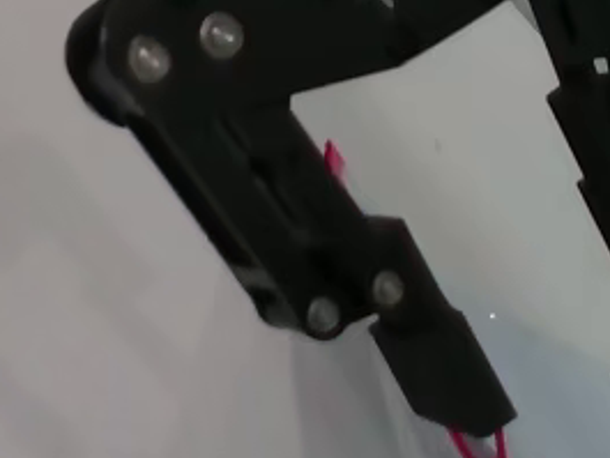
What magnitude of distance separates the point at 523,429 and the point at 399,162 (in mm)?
109

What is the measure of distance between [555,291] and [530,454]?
0.233 ft

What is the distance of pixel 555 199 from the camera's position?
487 millimetres

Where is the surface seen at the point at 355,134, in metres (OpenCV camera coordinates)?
(0.017, -0.032, 0.474)

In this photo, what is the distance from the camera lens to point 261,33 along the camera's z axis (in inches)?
6.67

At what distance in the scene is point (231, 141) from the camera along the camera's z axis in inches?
6.80

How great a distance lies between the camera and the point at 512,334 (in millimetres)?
431

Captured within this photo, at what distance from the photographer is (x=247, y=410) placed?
1.234 feet

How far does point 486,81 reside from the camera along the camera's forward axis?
523 mm

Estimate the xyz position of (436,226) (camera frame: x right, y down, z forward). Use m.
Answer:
(0.043, -0.001, 0.455)

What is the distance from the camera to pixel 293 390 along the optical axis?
38.6 centimetres

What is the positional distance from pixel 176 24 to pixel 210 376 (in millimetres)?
224

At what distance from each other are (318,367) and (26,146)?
4.35 inches

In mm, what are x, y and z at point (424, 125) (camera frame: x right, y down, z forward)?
(42, -37, 490)

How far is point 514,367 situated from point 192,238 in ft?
0.344

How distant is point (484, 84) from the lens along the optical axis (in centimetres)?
52.2

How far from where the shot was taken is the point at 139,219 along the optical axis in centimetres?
41.2
